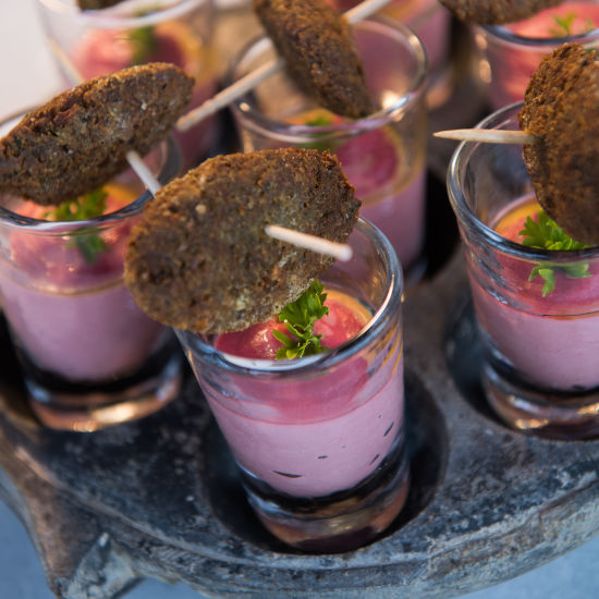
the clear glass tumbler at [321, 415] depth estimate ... 29 centimeters.
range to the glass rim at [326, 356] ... 28 centimeters.
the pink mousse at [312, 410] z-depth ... 28 centimeters.
